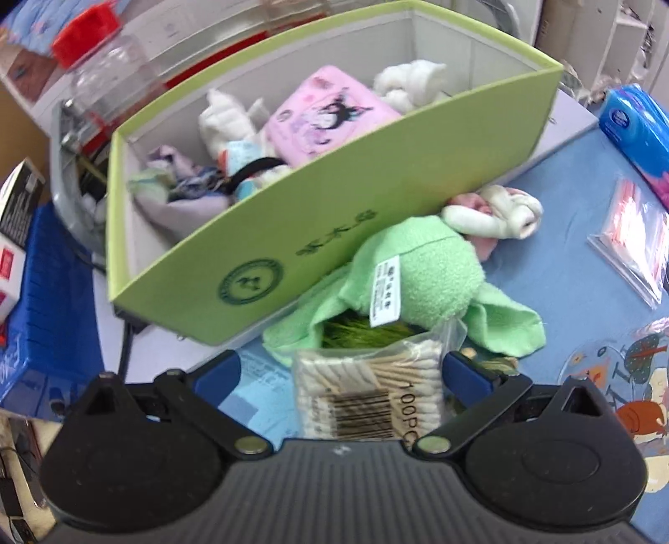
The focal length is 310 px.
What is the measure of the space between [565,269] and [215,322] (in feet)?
0.758

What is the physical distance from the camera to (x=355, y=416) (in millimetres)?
124

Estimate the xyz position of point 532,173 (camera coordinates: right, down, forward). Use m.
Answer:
(0.154, -0.086, 0.212)

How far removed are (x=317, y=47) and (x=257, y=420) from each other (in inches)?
10.89

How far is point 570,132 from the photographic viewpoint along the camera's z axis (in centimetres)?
21.6

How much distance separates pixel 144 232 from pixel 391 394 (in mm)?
159

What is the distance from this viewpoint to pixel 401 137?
0.122 meters

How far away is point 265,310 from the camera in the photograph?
0.581ft

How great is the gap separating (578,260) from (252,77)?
0.280m

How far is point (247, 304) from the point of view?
0.163m

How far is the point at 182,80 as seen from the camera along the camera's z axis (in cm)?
22.2

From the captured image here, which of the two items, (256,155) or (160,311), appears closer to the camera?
(160,311)

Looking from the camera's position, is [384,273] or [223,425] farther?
[384,273]

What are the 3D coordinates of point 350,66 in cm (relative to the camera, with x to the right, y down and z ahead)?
(0.5, -18.5, 22.7)

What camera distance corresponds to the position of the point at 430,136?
0.129 m

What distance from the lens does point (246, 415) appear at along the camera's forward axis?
0.581 feet

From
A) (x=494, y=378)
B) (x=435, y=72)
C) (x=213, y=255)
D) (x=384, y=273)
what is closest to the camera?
(x=494, y=378)

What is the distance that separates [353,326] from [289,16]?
0.248 m

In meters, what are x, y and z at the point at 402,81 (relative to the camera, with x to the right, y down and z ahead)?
(0.041, -0.140, 0.188)

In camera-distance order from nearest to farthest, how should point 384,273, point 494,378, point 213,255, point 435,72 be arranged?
point 494,378
point 213,255
point 384,273
point 435,72

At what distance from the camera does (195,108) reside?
0.621 feet

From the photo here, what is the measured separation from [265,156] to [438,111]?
11.7 cm

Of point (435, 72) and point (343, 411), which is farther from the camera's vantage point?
point (435, 72)
